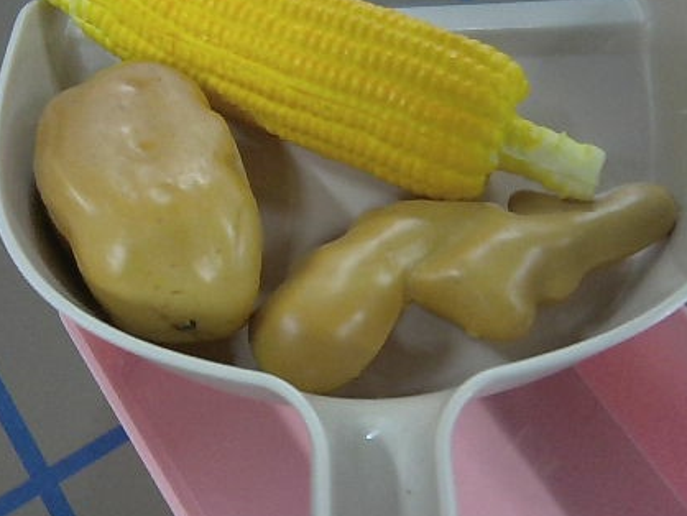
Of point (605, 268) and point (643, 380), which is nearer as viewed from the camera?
point (605, 268)

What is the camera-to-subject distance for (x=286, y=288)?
19.8 cm

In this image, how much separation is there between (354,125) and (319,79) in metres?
0.02

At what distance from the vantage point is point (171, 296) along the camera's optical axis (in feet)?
0.60

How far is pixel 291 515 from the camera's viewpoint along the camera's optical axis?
15.39 inches

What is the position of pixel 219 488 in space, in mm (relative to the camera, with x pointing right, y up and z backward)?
(-63, -117, -391)

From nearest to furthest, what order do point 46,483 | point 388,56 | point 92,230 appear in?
1. point 92,230
2. point 388,56
3. point 46,483

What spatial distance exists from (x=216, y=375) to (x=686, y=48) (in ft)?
0.57

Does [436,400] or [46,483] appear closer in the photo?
[436,400]

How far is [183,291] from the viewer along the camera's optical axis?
0.599 ft

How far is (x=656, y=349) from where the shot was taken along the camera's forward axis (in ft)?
1.27

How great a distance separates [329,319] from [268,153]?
6.1 centimetres

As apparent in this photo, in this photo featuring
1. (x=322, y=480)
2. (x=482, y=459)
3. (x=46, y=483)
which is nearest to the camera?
(x=322, y=480)

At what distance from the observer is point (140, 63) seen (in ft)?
0.67

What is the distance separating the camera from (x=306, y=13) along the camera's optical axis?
0.20 meters

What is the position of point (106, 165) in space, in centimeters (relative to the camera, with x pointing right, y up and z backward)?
(-5.8, 2.3, -18.5)

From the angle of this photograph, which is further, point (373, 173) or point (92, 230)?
point (373, 173)

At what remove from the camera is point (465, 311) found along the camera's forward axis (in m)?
0.20

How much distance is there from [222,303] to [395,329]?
52 millimetres

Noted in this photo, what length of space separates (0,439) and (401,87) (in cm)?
29.9

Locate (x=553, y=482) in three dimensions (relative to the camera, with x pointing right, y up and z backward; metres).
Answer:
(0.112, -0.120, -0.415)

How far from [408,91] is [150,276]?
0.274ft

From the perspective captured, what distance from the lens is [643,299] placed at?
20.0 centimetres
